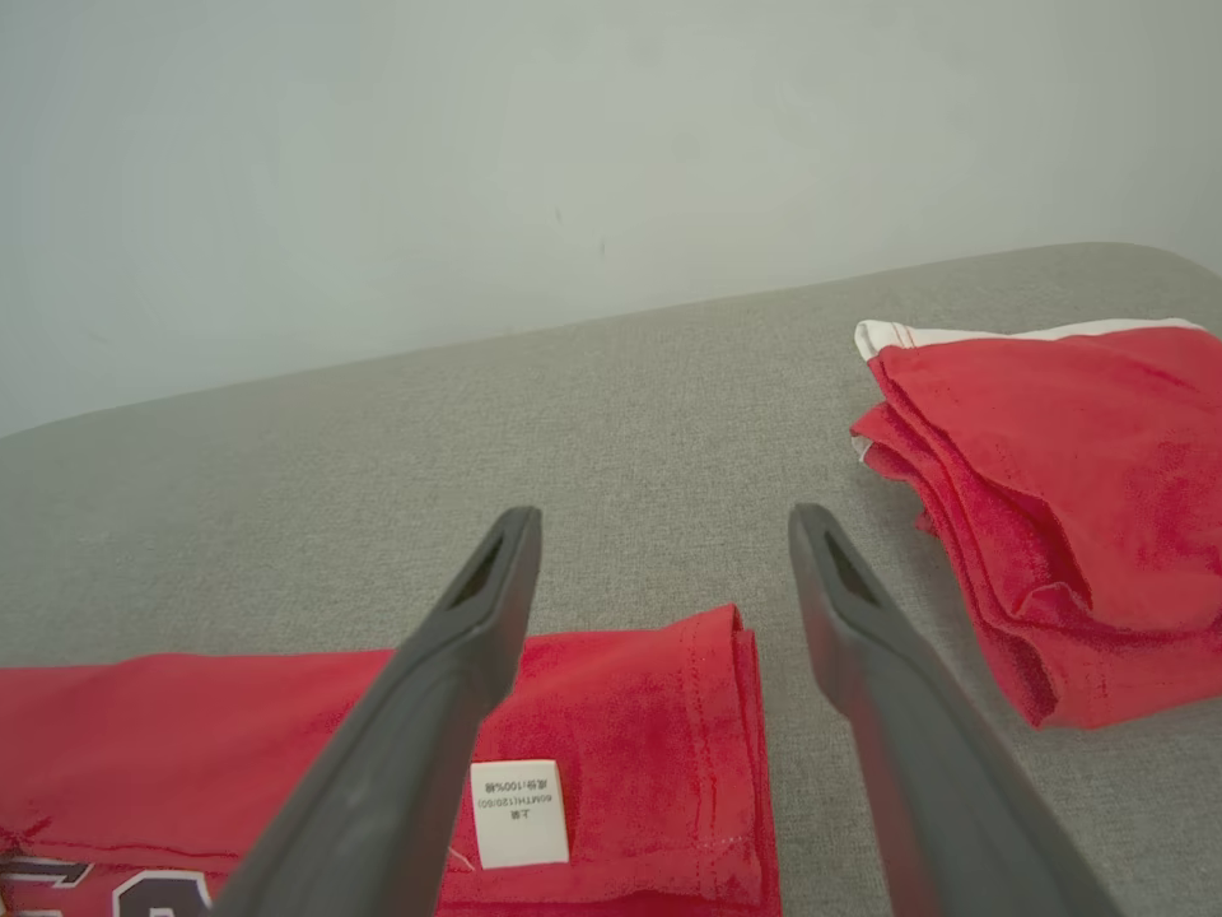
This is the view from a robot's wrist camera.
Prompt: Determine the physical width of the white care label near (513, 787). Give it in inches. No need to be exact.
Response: 1 inch.

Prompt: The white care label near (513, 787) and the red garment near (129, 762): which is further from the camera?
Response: The red garment.

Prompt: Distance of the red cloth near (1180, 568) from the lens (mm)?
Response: 178 millimetres.

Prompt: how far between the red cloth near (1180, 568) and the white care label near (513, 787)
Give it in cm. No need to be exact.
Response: 20 centimetres.

